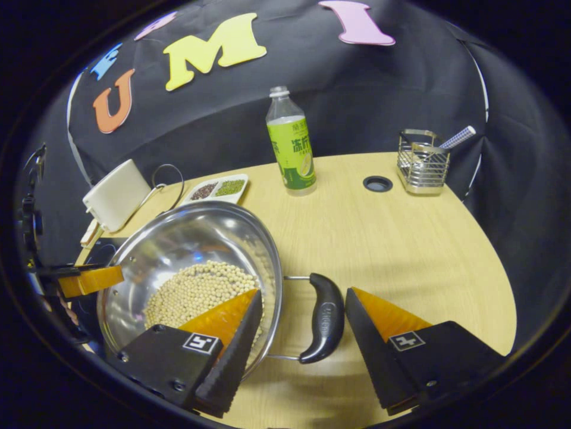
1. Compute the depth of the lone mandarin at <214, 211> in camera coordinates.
Not found.
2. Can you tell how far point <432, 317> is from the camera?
Roughly 11.9 centimeters.
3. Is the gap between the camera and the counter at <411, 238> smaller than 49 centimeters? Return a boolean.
True
